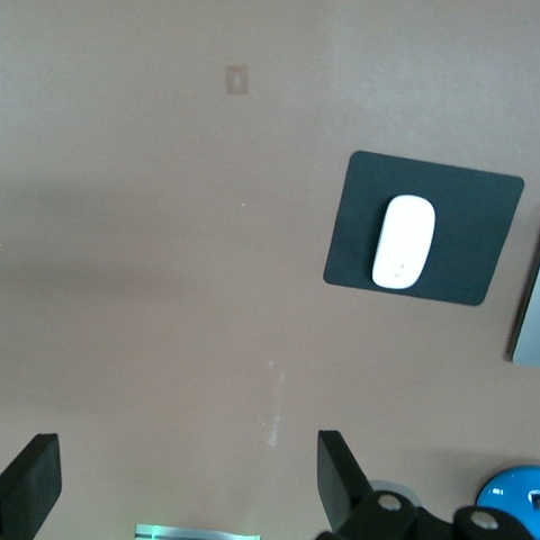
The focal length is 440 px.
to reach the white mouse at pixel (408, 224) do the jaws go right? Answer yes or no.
Yes
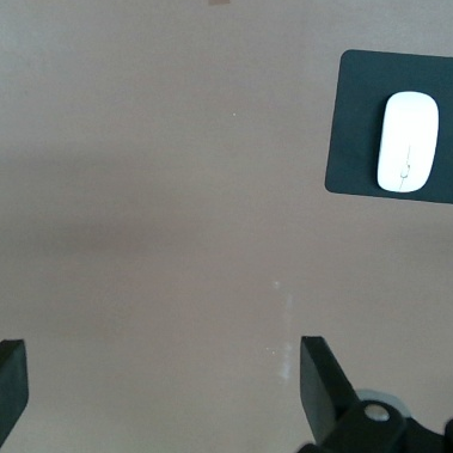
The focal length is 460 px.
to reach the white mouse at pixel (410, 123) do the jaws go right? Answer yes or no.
Yes
